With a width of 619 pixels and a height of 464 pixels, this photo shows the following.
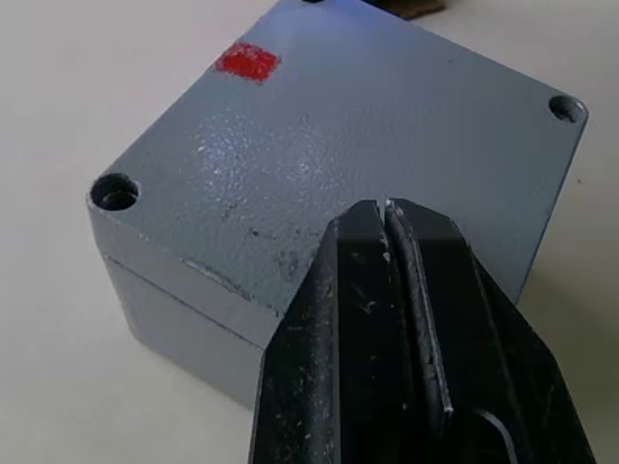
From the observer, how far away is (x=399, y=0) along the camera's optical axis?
216mm

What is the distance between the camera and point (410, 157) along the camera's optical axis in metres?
0.11

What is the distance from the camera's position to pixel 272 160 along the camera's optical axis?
0.11 m

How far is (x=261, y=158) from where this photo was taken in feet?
0.36

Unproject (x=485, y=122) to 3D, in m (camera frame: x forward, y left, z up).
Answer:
(0.120, -0.035, 0.022)

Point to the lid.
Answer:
(354, 136)

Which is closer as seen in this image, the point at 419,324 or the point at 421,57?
the point at 419,324

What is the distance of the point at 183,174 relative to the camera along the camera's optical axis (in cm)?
10.6

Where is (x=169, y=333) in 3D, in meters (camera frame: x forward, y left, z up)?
(0.129, 0.029, -0.021)

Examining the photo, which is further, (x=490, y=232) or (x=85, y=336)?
(x=85, y=336)

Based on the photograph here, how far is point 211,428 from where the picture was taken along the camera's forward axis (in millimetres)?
137

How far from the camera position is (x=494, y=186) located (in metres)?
0.11

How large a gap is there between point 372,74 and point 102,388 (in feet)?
0.29

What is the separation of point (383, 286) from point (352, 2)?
87mm

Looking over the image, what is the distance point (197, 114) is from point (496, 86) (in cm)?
6.1

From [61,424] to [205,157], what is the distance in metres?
0.07

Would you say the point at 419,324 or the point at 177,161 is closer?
the point at 419,324

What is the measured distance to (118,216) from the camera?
102mm
